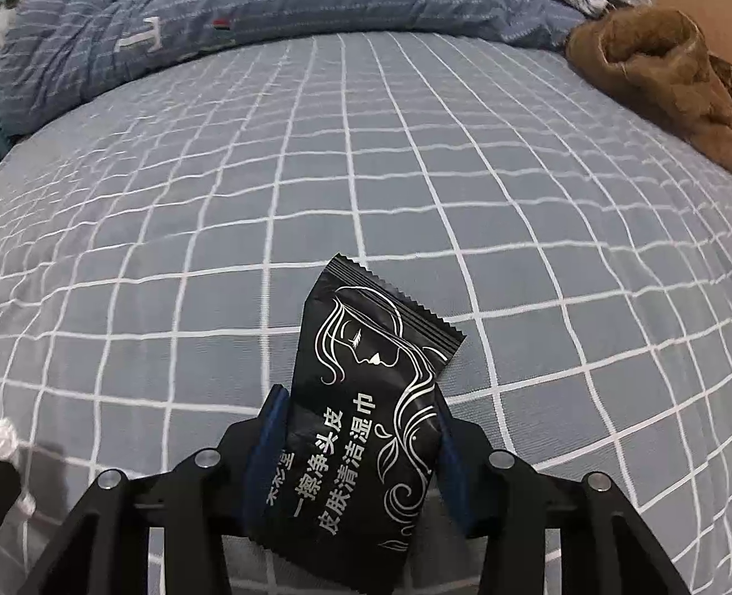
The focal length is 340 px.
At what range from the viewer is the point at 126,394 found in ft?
0.441

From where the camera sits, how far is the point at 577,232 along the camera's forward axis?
0.186m

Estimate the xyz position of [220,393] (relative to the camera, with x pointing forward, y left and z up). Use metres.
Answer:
(0.137, 0.064, -0.042)

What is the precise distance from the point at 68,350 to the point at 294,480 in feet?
0.538

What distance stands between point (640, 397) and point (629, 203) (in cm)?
17.1

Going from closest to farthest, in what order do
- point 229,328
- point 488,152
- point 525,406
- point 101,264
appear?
point 525,406 < point 229,328 < point 101,264 < point 488,152

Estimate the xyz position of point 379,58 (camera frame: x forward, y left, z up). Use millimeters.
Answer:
(434, -23, 368)

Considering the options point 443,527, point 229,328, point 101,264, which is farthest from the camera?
point 101,264

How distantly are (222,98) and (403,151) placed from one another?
280 millimetres

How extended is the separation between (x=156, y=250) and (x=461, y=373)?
0.190 meters

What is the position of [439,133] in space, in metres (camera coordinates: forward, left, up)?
(0.259, -0.062, 0.137)

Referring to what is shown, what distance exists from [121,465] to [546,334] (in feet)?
0.692

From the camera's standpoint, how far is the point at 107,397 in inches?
5.23

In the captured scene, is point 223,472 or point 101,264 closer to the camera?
point 223,472

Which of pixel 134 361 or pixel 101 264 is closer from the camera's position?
pixel 134 361

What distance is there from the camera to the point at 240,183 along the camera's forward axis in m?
0.224

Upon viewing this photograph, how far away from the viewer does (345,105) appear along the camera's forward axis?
0.305m

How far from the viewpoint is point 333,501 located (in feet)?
0.287

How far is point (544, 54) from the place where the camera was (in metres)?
0.526

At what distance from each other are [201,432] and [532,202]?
22.8cm

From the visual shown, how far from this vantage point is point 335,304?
11.7 cm

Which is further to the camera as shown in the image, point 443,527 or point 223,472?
point 443,527

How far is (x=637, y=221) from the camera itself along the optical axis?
0.198 m
